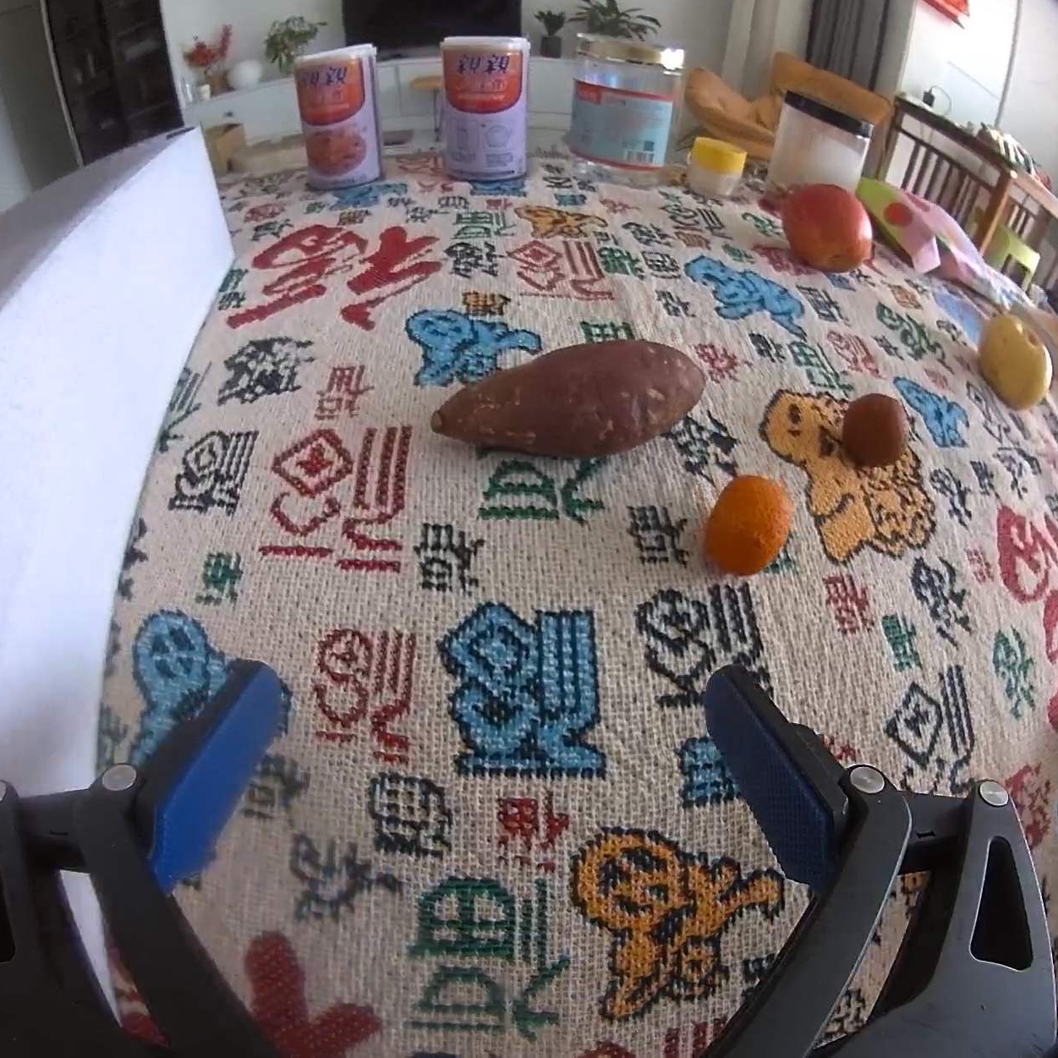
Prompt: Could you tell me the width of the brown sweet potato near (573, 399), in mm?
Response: ~37 millimeters

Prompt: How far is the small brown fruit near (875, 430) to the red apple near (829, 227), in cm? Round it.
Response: ~19 centimeters

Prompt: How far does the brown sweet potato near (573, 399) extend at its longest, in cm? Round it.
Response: ~9 centimeters

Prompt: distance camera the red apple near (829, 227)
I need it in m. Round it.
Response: ~0.25 meters

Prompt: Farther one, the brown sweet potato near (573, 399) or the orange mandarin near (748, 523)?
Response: the brown sweet potato

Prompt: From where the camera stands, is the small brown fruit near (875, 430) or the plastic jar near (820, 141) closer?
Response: the small brown fruit

